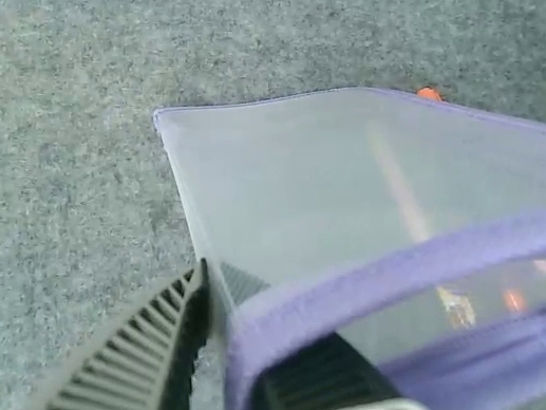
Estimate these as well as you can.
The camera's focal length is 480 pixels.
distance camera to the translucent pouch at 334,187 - 25.7 centimeters
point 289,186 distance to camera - 25.5 centimeters
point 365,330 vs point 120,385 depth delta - 16.5 centimeters
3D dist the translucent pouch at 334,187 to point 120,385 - 18.8 centimeters
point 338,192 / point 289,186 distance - 2.6 centimeters
